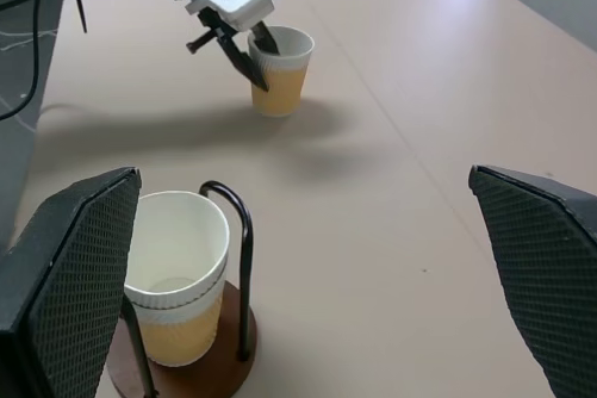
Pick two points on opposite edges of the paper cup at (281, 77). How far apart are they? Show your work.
Real size ~ 9.9 cm
Edges: (281, 26), (281, 116)
Apparent size = 116 - 26 = 90 px
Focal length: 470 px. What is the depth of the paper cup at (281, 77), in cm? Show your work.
Depth = focal length * real size / apparent size = 470 * 9.9 / 90 = 51.7 cm
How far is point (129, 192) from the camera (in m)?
0.10
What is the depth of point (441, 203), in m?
0.45
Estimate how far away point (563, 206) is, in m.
0.07
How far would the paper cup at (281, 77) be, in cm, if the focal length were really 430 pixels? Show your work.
Depth = focal length * real size / apparent size = 430 * 9.9 / 90 = 47.3 cm
